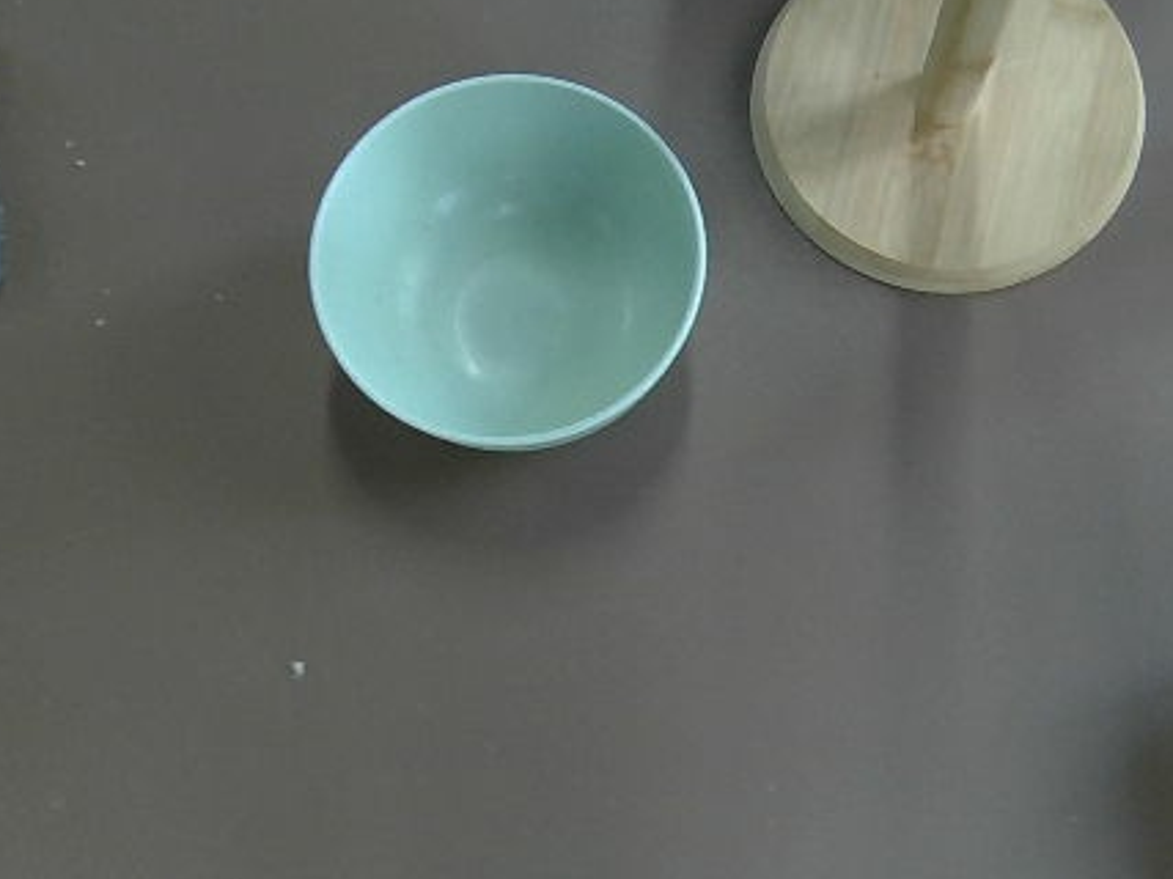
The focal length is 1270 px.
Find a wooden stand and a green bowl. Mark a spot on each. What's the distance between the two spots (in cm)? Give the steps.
Wooden stand: at (949, 83), depth ≈ 45.5 cm
Green bowl: at (509, 240), depth ≈ 47.4 cm
Offset in the image plane ≈ 16.8 cm
Depth offset = 47.4 - 45.5 = 1.9 cm
Distance = √(offset in the image plane² + depth offset²) = √(16.8² + 1.9²) = 16.9 cm
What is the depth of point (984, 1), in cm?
40.7
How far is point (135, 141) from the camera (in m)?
0.504
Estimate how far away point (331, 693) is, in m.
0.458
